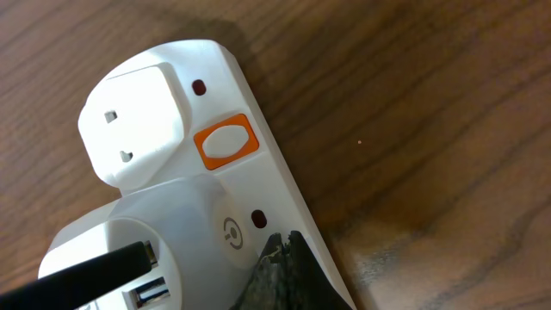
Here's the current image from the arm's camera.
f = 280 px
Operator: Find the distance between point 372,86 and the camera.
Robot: Approximately 11.1 cm.
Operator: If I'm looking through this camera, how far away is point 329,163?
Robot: About 11.6 cm from the camera.
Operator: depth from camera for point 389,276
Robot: Somewhere near 10.9 cm.
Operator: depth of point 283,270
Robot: The camera is 7.2 cm from point 283,270.
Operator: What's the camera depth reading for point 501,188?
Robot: Point 501,188 sits about 9.9 cm away.
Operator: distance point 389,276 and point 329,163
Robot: Somewhere around 5.0 cm.
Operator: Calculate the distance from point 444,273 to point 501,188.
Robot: Somewhere around 3.7 cm.
